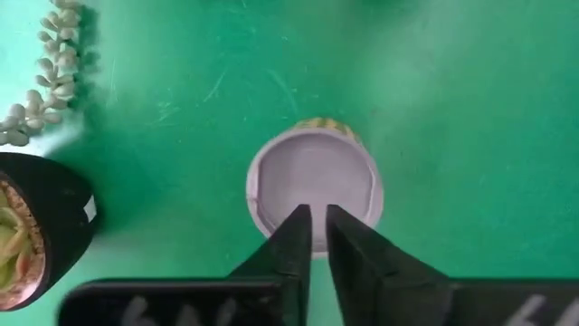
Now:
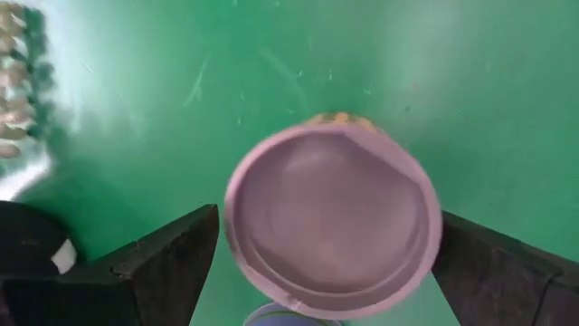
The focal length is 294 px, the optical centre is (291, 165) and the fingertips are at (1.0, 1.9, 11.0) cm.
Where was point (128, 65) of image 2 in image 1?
[161, 63]
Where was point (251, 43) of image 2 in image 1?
[262, 63]
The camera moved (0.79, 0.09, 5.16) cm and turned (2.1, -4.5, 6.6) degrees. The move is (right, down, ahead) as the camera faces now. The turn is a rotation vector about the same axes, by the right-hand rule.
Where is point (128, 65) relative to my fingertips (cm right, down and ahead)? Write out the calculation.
Same point in image 1: (161, 63)
Lens distortion: small
Without the rotation = (161, 63) rotated by (-2.1, 4.5, -6.6) degrees = (179, 92)
Parallax in x = 179 − 128 = 51 px
Pixels from centre = 179 − 291 = -112 px
Depth = (focal length × move right − pixels from centre × move ahead) ÷ parallax = (294 × 0.79 − (-112) × 5.16) ÷ 51 = (232.26 − (-577.92)) ÷ 51 = 810.18 ÷ 51 = 15.9 cm
Right of the camera ≈ -9.0 cm
Down from the camera ≈ -5.5 cm
Offset = (right, down, depth) − fingertips = (-9.0, -5.5, 15.9) − (1.0, 1.9, 11.0) = (-10.0, -7.4, 4.9) cm
Is that point where the fingertips would close? no
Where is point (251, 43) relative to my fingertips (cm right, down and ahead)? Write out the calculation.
Same point in image 1: (262, 63)
Lens distortion: small
Without the rotation = (262, 63) rotated by (-2.1, 4.5, -6.6) degrees = (275, 78)
Parallax in y = 78 − 43 = 35 px
Pixels from centre = 78 − 165 = -87 px
Depth = (focal length × move down − pixels from centre × move ahead) ÷ parallax = (294 × 0.09 − (-87) × 5.16) ÷ 35 = (26.46 − (-448.92)) ÷ 35 = 475.38 ÷ 35 = 13.6 cm
Right of the camera = (x − centre x) × depth ÷ focal length = (251 − 291) × 13.6 ÷ 294 = -1.9 cm
Down from the camera = (y − centre y) × depth ÷ focal length = (43 − 165) × 13.6 ÷ 294 = -5.6 cm
Offset = (right, down, depth) − fingertips = (-1.9, -5.6, 13.6) − (1.0, 1.9, 11.0) = (-2.9, -7.5, 2.6) cm
Is that point where the fingertips would close? no
